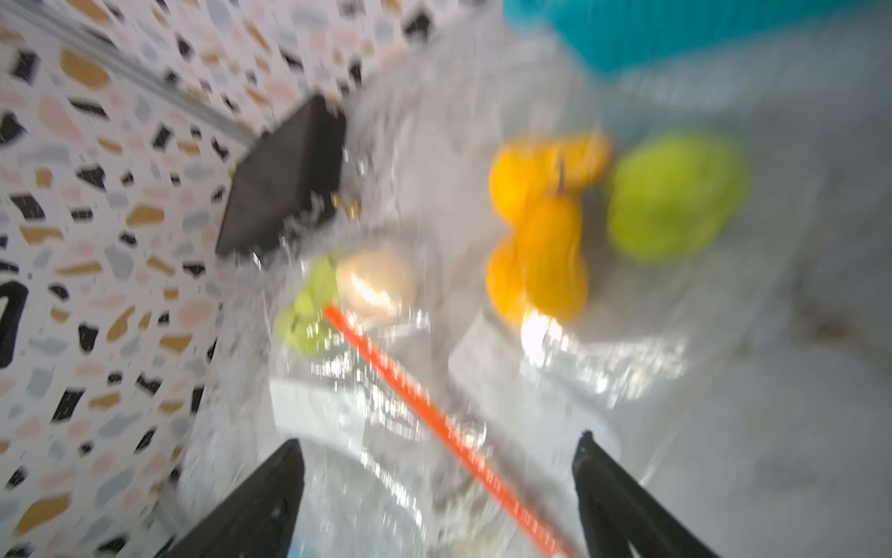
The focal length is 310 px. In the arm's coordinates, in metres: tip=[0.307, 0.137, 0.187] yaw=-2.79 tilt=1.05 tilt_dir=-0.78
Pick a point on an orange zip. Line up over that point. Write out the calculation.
Orange zip: at (434, 410)
Going straight down, the gripper lands at: (582, 444)
Offset right in the image ~ -0.108 m
Offset up in the image ~ 0.022 m
Image right, in the arm's axes = (cos(yaw), sin(yaw)) = (cos(-2.79), sin(-2.79)) = (-0.939, -0.344)
Image up, in the arm's axes = (-sin(yaw), cos(yaw)) = (0.344, -0.939)
Move = offset right * image right + offset up * image up = -0.108 * (-0.939, -0.344) + 0.022 * (0.344, -0.939) = (0.109, 0.016) m
Target = tip + move = (0.307, 0.137) + (0.109, 0.016) = (0.416, 0.153) m
Length of the move = sqrt(0.109**2 + 0.016**2) = 0.110 m
Lined up before moving (within 0.02 m)? 0.110 >= 0.02, so no
